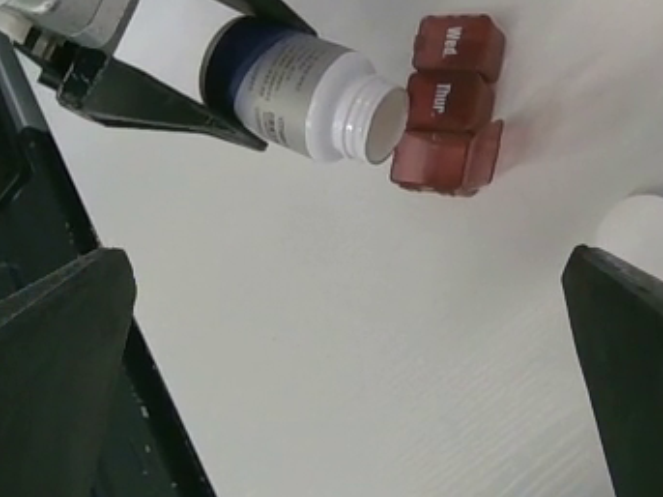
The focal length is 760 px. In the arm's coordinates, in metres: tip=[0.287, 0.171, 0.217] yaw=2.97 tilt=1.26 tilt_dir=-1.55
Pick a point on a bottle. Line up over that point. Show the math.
Bottle: pixel (308, 95)
Going straight down, the gripper lands at: (599, 349)
Gap right in the image ≈ -0.084 m
Gap up in the image ≈ 0.098 m
Image right, in the arm's axes = (cos(yaw), sin(yaw)) = (cos(2.97), sin(2.97)) = (-0.985, 0.171)
Image up, in the arm's axes = (-sin(yaw), cos(yaw)) = (-0.171, -0.985)
Move = gap right × image right + gap up × image up = -0.084 × (-0.985, 0.171) + 0.098 × (-0.171, -0.985) = (0.066, -0.111) m
Target = tip + move = (0.287, 0.171) + (0.066, -0.111) = (0.353, 0.060) m
Length of the move = √(0.066² + (-0.111)²) = 0.129 m
Lined up before moving (within 0.02 m)? 0.129 ≥ 0.02, so no
